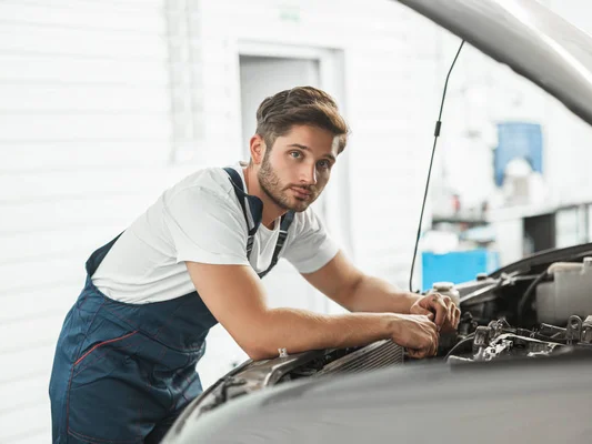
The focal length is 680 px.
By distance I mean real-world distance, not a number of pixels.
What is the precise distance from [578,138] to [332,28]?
7281 millimetres

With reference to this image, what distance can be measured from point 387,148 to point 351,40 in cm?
112

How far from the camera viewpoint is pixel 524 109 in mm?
10651

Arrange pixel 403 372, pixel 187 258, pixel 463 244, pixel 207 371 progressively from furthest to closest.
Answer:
pixel 463 244 → pixel 207 371 → pixel 187 258 → pixel 403 372

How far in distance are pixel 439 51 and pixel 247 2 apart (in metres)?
4.86

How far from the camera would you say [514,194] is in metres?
9.01

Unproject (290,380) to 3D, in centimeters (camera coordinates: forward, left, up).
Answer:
(179, 1, -42)

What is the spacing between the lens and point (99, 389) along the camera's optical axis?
216 centimetres

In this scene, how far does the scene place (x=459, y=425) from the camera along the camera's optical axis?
48.8 inches

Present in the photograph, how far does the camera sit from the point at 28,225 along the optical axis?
384 cm

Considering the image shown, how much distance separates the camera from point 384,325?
1980 mm

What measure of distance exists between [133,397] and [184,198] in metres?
0.67

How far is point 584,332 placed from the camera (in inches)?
80.8

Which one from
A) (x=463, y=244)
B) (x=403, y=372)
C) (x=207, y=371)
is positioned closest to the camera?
(x=403, y=372)

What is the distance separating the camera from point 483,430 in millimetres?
1237

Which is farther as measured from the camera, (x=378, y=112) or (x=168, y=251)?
(x=378, y=112)

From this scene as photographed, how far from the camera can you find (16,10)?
12.4 feet

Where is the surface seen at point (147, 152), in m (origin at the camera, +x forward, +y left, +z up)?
(4.43, 0.97, 0.45)

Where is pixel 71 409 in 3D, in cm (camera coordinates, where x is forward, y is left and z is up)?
(219, 73, -61)

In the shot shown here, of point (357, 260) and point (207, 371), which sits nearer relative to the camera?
point (207, 371)

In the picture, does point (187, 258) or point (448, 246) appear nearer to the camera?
point (187, 258)

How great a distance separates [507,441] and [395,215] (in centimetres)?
546

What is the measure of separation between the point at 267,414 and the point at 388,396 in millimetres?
247
